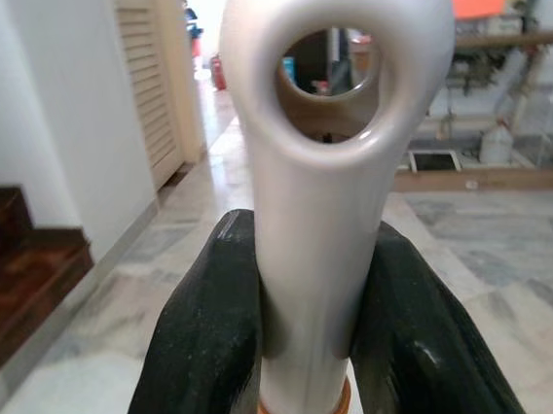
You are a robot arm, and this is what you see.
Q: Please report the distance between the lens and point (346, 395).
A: 99 mm
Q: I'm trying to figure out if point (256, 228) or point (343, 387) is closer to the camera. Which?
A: Point (256, 228)
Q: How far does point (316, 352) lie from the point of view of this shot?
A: 77 mm
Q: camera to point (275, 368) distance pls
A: 82 mm
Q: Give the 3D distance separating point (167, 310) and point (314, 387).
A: 39 mm
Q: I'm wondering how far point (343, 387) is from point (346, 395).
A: 6 mm
